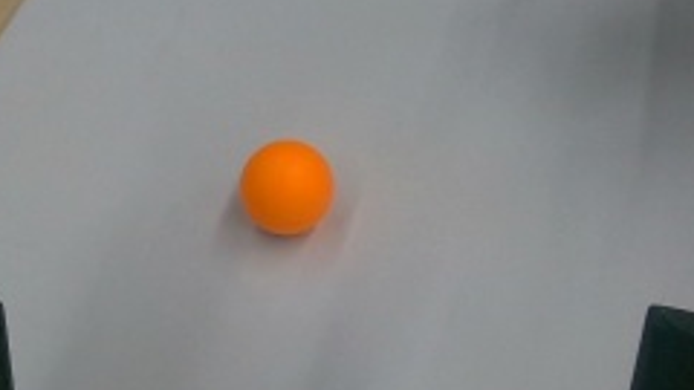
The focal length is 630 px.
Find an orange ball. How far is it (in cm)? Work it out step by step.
Pixel: (287, 189)
Edges: (253, 221), (319, 156)
Apparent size = √((319 − 253)² + (221 − 156)²) = 93 px
True size ≈ 3.9 cm
Distance from the camera = focal length × true size / apparent size = 630 × 3.9 / 93 = 26.4 cm
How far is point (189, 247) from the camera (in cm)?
29.6
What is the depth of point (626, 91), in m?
0.294
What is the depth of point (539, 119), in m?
0.295
